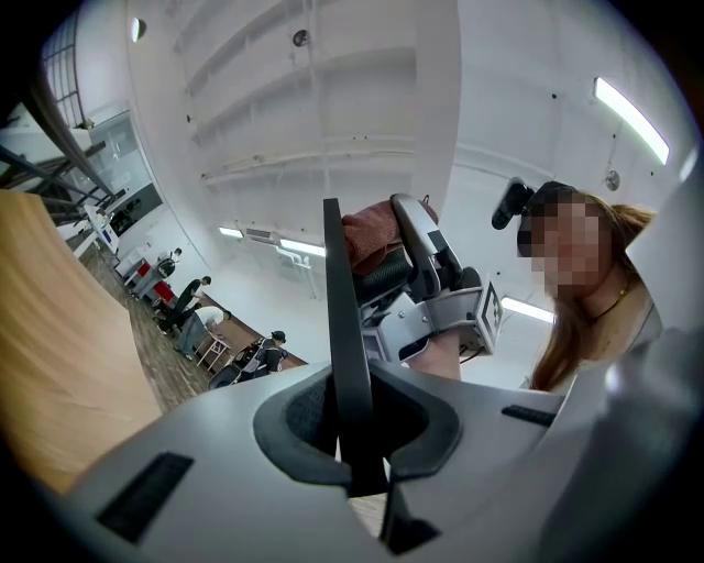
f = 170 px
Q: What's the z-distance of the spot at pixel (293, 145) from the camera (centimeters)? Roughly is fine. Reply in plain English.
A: From the viewpoint of this photo, the spot at pixel (293, 145) is 222 centimeters away.
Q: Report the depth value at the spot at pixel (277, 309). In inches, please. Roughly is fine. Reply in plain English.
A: The camera sees the spot at pixel (277, 309) at a depth of 155 inches.
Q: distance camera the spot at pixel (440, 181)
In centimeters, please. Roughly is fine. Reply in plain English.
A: The spot at pixel (440, 181) is at a depth of 79 centimeters.
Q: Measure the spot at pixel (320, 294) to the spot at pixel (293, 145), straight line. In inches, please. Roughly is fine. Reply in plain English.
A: The Euclidean distance from the spot at pixel (320, 294) to the spot at pixel (293, 145) measures 124 inches.
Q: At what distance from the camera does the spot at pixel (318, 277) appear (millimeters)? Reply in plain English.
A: Seen from the camera, the spot at pixel (318, 277) lies at a depth of 3852 millimeters.
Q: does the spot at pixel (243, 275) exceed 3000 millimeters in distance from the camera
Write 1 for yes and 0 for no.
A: 1
